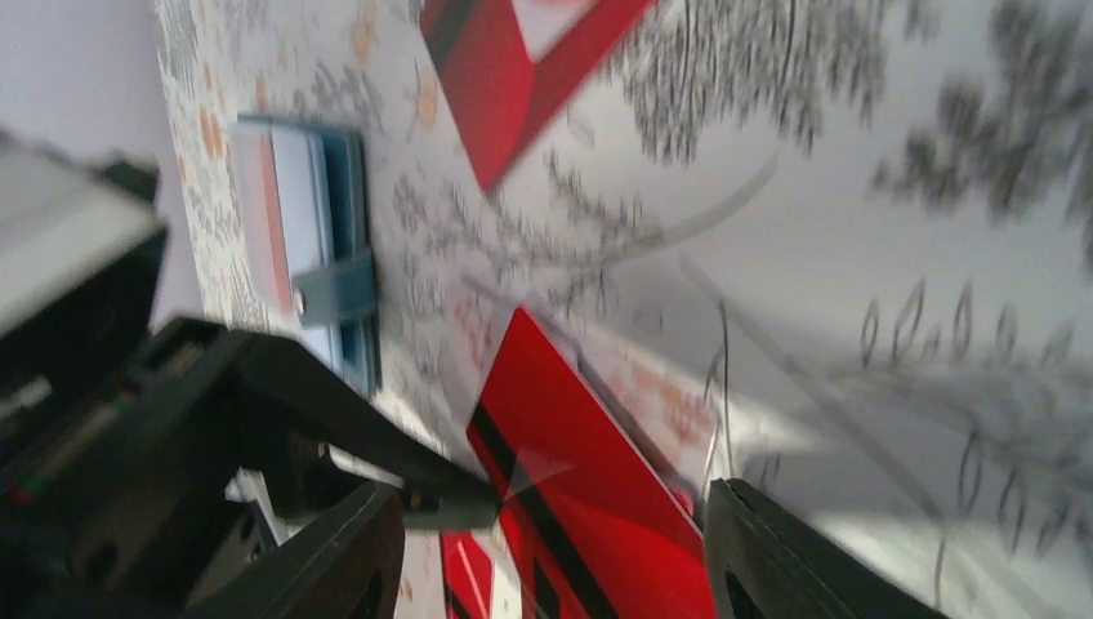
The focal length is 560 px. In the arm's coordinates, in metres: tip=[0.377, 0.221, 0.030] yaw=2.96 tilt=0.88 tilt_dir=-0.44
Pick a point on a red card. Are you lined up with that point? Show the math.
Red card: pixel (580, 479)
Spot straight below the gripper: (645, 469)
Error right in the picture ≈ -0.019 m
Error up in the picture ≈ -0.010 m
Picture right, in the arm's axes = (cos(yaw), sin(yaw)) = (cos(2.96), sin(2.96)) = (-0.984, 0.181)
Picture up, in the arm's axes = (-sin(yaw), cos(yaw)) = (-0.181, -0.984)
Move = error right · picture right + error up · picture up = -0.019 · (-0.984, 0.181) + (-0.010) · (-0.181, -0.984) = (0.021, 0.006) m
New position = tip + move = (0.377, 0.221) + (0.021, 0.006) = (0.398, 0.227) m
Distance to move = √(0.021² + 0.006²) = 0.022 m
Lined up (within 0.02 m)? 0.022 ≥ 0.02, so no
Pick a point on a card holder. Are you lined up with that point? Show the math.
Card holder: pixel (316, 258)
Spot straight below the gripper: (645, 469)
Error right in the picture ≈ -0.156 m
Error up in the picture ≈ 0.028 m
Picture right, in the arm's axes = (cos(yaw), sin(yaw)) = (cos(2.96), sin(2.96)) = (-0.984, 0.181)
Picture up, in the arm's axes = (-sin(yaw), cos(yaw)) = (-0.181, -0.984)
Move = error right · picture right + error up · picture up = -0.156 · (-0.984, 0.181) + 0.028 · (-0.181, -0.984) = (0.148, -0.056) m
New position = tip + move = (0.377, 0.221) + (0.148, -0.056) = (0.525, 0.165) m
Distance to move = √(0.148² + (-0.056)²) = 0.158 m
Lined up (within 0.02 m)? 0.158 ≥ 0.02, so no
